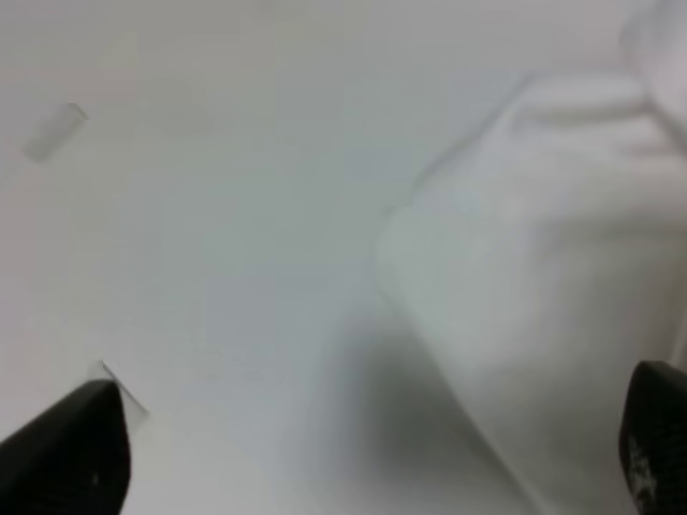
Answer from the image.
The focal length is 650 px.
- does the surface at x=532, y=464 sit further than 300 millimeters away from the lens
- Nope
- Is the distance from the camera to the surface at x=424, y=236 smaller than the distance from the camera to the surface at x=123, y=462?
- Nope
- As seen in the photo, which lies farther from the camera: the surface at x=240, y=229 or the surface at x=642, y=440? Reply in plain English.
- Of the surface at x=240, y=229 and the surface at x=642, y=440, the one sitting further away is the surface at x=240, y=229.
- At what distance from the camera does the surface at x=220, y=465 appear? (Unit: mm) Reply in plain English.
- The surface at x=220, y=465 sits 236 millimeters from the camera.
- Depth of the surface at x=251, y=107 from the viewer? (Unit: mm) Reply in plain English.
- The surface at x=251, y=107 appears at a camera distance of 290 millimeters.
